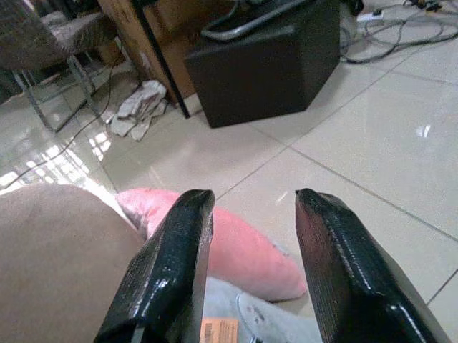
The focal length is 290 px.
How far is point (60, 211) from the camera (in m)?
0.441
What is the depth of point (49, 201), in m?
0.467
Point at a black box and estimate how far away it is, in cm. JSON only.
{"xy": [266, 74], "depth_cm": 91.0}
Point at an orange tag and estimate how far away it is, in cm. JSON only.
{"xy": [217, 330], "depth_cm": 27.5}
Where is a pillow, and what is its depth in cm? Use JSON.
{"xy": [244, 259], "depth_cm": 47.5}
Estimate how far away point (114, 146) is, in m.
1.185
